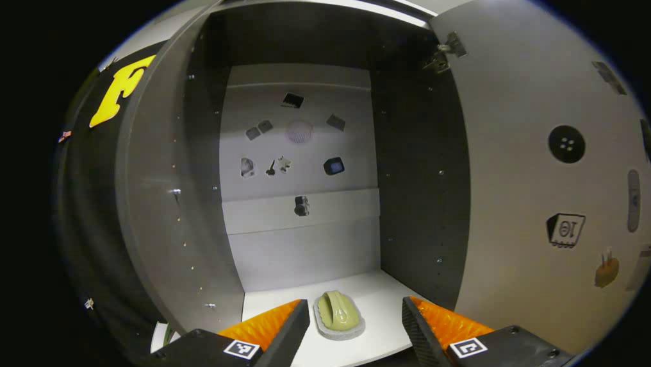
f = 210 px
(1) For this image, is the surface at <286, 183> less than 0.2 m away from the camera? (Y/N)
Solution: N
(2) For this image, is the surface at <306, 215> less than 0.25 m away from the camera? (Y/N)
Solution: N
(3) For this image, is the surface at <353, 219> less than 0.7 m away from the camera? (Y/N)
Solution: Y
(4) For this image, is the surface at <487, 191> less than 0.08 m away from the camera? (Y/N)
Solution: N
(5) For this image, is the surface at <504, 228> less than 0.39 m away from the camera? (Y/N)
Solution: Y
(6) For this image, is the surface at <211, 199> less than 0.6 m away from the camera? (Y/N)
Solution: Y
